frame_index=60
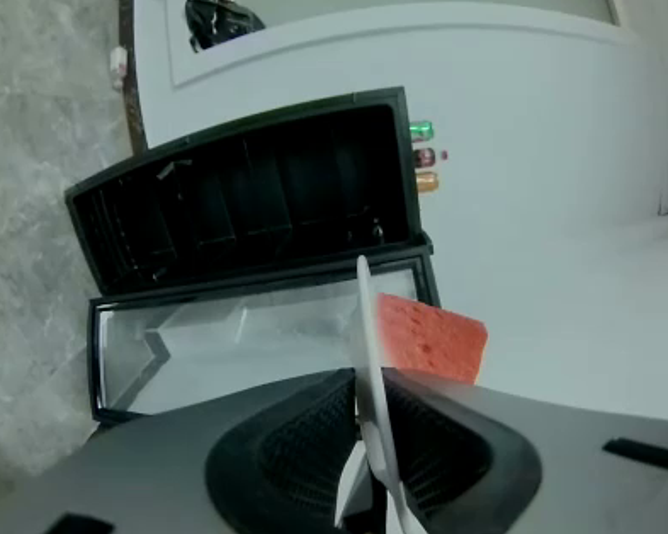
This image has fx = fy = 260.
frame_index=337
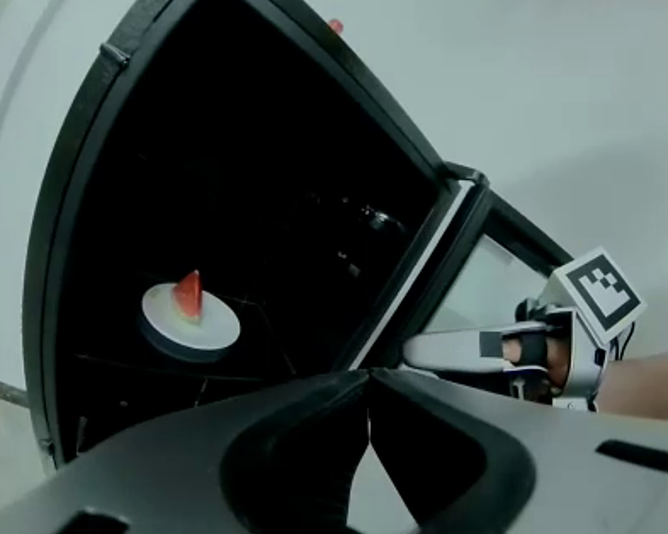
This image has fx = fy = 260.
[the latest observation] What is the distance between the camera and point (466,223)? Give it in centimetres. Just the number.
29.0

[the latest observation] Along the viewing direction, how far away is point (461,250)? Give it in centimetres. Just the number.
30.2

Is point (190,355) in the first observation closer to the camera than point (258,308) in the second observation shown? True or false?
False

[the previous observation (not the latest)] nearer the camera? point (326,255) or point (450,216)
point (326,255)

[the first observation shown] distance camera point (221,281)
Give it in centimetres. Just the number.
64.4

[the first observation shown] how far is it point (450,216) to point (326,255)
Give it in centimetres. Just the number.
48.9

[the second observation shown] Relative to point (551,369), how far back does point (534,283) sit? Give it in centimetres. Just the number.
22.4

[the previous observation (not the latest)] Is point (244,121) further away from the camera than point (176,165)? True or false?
False

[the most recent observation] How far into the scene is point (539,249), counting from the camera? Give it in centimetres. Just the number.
30.8

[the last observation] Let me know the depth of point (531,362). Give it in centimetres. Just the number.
13.3

